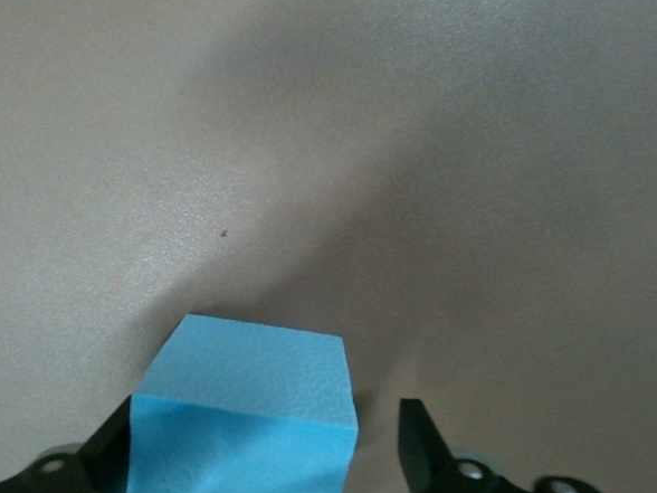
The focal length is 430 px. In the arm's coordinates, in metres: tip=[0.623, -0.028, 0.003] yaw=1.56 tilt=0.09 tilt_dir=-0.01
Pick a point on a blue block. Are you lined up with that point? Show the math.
Blue block: at (244, 429)
Where the gripper would land: (276, 419)
Gap right in the picture ≈ -0.004 m
Gap up in the picture ≈ 0.029 m, ignoring height (the point only appears below the landing spot because of the viewpoint)
Picture right, in the arm's axes = (cos(yaw), sin(yaw)) = (cos(1.56), sin(1.56)) = (0.011, 1.000)
Picture up, in the arm's axes = (-sin(yaw), cos(yaw)) = (-1.000, 0.011)
Move = gap right × picture right + gap up × picture up = -0.004 × (0.011, 1.000) + 0.029 × (-1.000, 0.011) = (-0.029, -0.004) m
Goal = tip + move = (0.623, -0.028) + (-0.029, -0.004) = (0.594, -0.032) m
Length of the move = √((-0.029)² + (-0.004)²) = 0.029 m
Lined up (within 0.02 m)? 0.029 ≥ 0.02, so no
